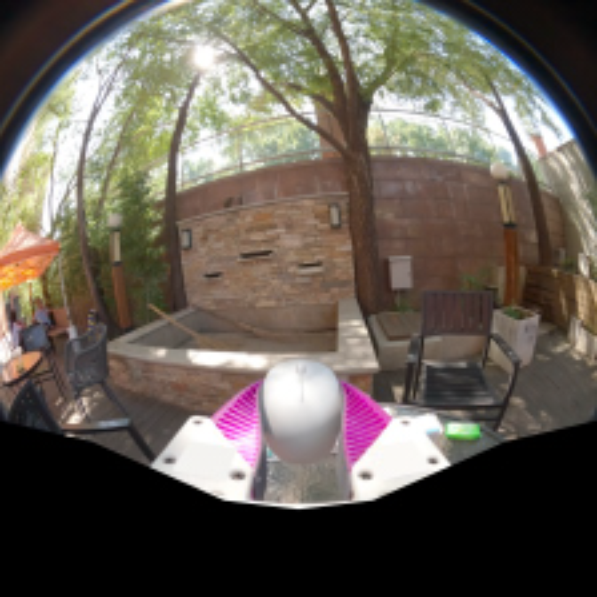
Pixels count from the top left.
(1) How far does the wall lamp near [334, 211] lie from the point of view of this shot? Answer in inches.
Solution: 110.8 in.
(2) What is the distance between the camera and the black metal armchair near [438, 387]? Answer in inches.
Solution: 38.2 in.
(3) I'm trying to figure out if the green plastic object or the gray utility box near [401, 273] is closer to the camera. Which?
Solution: The green plastic object.
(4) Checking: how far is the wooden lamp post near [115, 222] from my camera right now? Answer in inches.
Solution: 96.7 in.
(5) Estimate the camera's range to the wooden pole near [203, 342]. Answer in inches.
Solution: 116.7 in.
